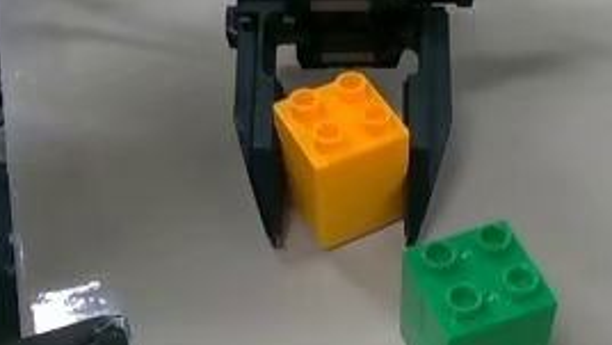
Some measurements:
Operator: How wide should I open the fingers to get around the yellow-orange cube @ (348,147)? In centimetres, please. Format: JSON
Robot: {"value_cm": 4.0}
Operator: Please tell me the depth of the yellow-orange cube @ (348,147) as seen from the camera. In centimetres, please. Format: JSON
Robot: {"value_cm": 26.5}
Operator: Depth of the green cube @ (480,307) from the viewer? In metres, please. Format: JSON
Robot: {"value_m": 0.225}
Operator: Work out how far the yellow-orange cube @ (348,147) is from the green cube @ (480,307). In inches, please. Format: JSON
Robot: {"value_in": 2.7}
